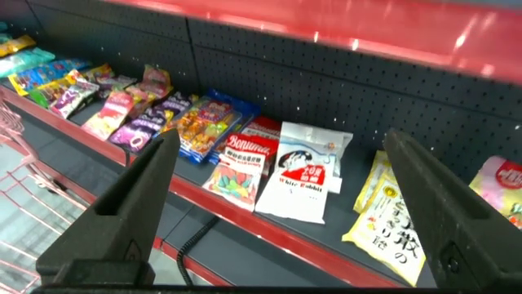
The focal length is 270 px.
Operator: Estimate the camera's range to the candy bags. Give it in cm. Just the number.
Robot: 61.1
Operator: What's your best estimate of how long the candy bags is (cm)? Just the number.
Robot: 17.2
